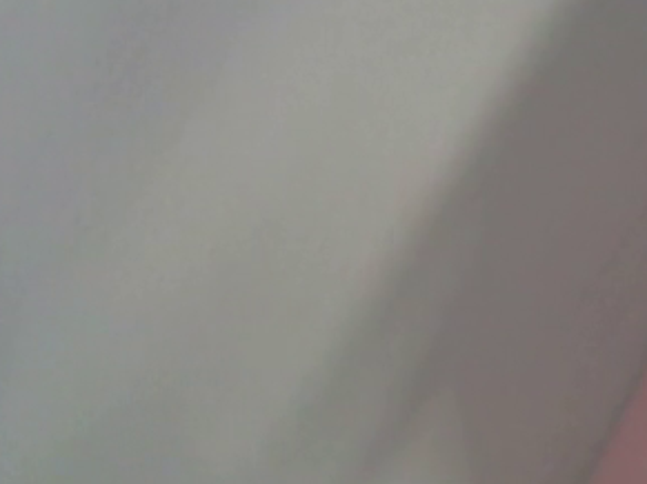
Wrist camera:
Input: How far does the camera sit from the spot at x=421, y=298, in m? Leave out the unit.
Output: 0.237
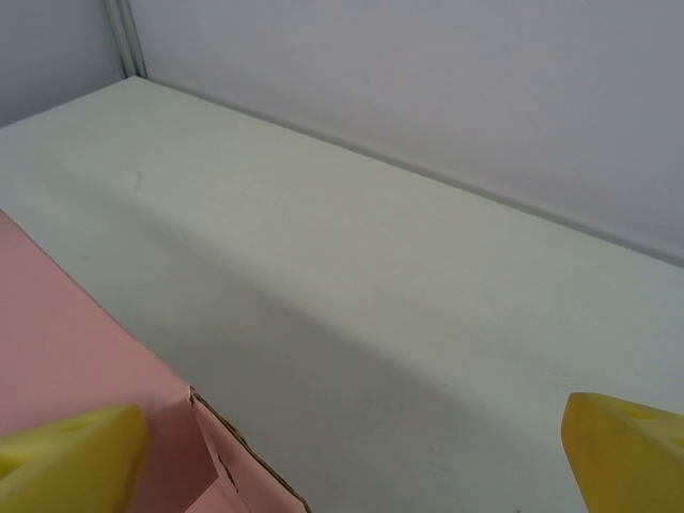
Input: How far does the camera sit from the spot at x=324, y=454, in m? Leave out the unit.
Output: 0.286
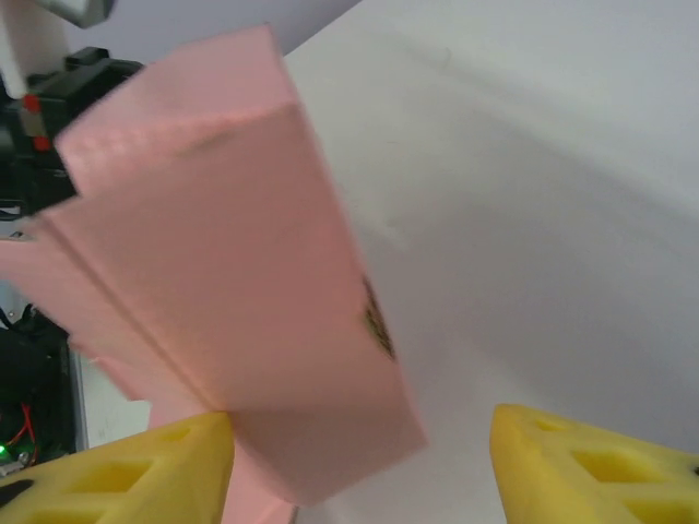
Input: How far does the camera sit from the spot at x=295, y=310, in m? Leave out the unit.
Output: 0.084
